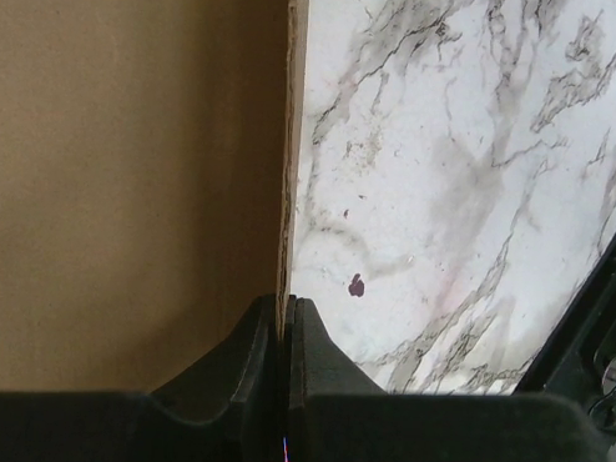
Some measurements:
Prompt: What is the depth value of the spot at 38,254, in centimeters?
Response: 12.7 cm

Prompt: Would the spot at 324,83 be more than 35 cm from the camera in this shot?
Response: no

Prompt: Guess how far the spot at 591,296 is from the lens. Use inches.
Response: 12.4 in

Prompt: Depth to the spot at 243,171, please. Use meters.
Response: 0.152 m

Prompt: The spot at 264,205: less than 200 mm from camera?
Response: yes

